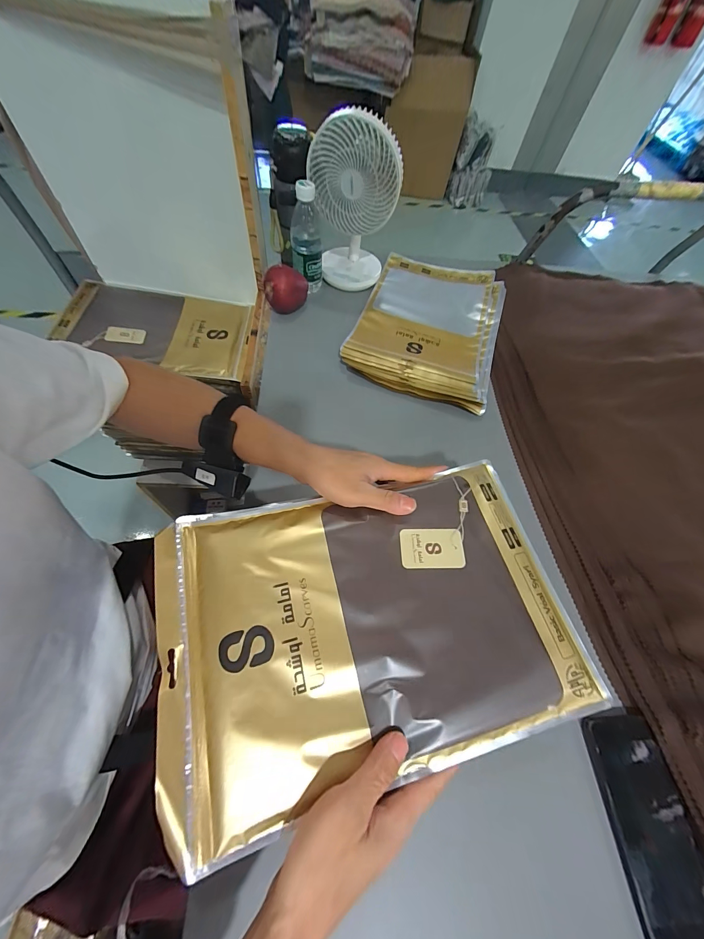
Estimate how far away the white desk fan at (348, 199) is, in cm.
59.7
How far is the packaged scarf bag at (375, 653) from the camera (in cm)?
29.1
